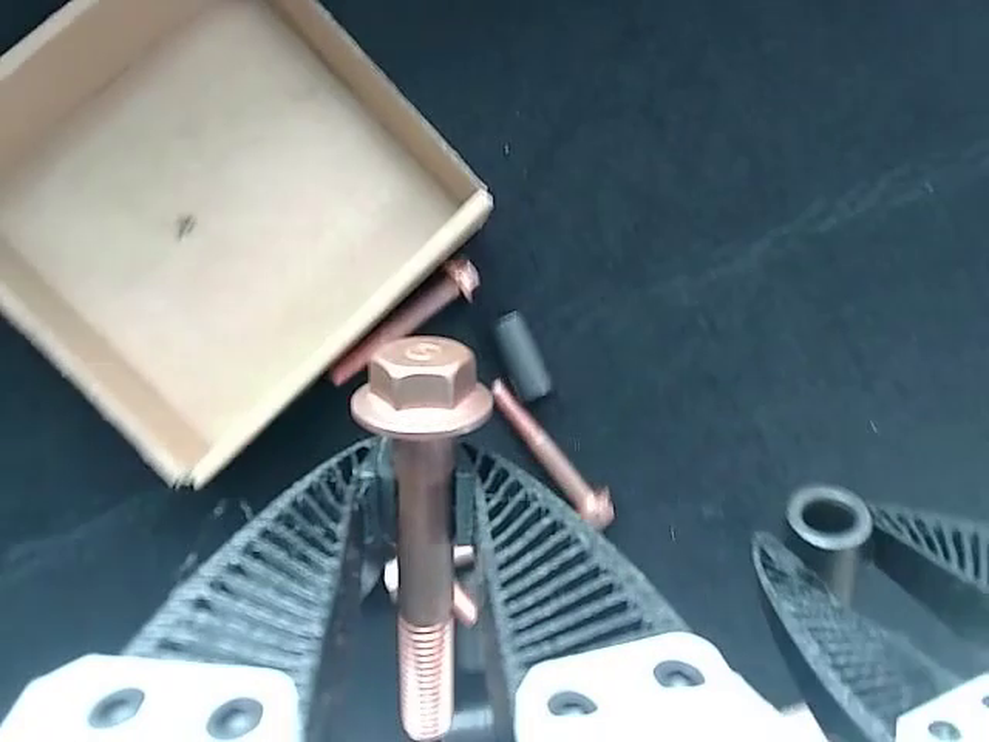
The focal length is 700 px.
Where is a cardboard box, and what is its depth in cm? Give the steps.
Location: (203, 201)
Opposite edges: (35, 344), (360, 48)
Span in the image = √((360 - 35)² + (344 - 48)²) = 440 px
Real span ≈ 16.4 cm
Distance from the camera = focal length × real span / span in the image = 700 × 16.4 / 440 = 26.1 cm
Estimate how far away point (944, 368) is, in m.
0.33
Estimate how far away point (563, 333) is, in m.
0.30
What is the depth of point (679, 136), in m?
0.32
